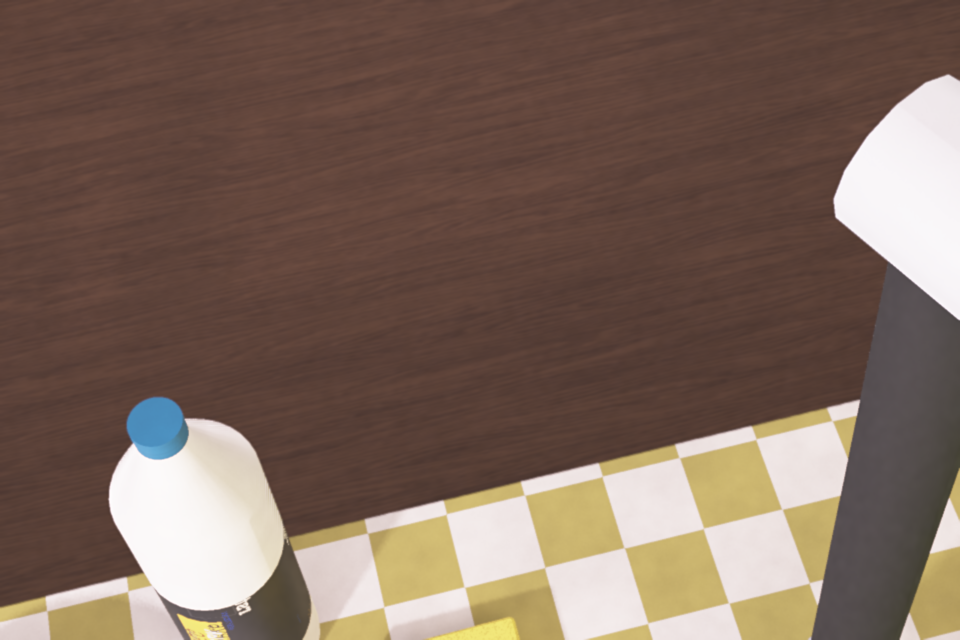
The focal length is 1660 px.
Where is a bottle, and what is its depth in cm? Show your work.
Location: (208, 530)
Edge pixels: (136, 556), (274, 503)
Span in pixels = √((274 − 136)² + (556 − 503)²) = 148 px
Actual span ≈ 8.4 cm
Depth = focal length × actual span ÷ span in pixels = 1660 × 8.4 ÷ 148 = 94.2 cm
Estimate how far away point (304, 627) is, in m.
1.095
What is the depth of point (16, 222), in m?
2.101
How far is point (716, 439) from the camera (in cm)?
120.6
